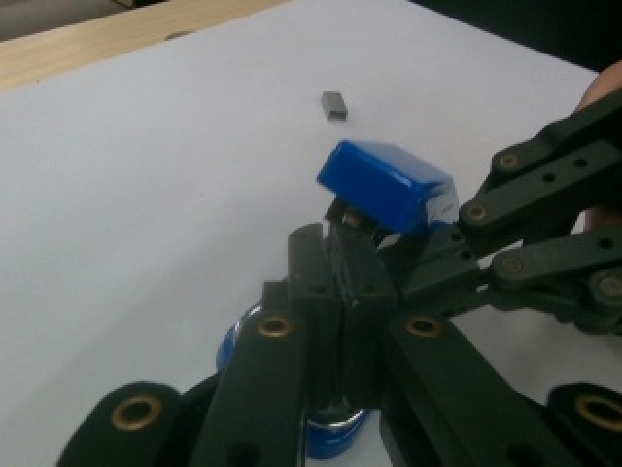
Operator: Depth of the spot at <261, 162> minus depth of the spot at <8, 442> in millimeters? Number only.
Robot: 117
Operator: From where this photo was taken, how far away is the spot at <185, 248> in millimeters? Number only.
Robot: 187
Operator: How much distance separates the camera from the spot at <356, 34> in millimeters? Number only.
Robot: 397
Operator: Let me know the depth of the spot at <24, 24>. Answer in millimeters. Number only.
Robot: 1219
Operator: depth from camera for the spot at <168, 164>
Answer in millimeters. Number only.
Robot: 221
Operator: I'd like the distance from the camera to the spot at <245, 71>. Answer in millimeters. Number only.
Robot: 306
